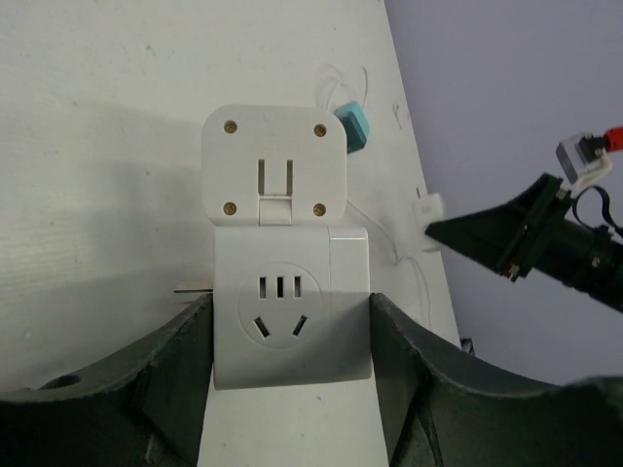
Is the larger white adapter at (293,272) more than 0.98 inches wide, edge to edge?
Yes.

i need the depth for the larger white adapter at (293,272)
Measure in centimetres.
Somewhere near 13.6 centimetres.

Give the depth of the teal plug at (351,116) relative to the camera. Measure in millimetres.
About 398 millimetres.

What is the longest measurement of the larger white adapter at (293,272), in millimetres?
I'd say 101 millimetres.

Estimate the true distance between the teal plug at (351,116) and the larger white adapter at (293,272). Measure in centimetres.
Just about 30.0 centimetres.

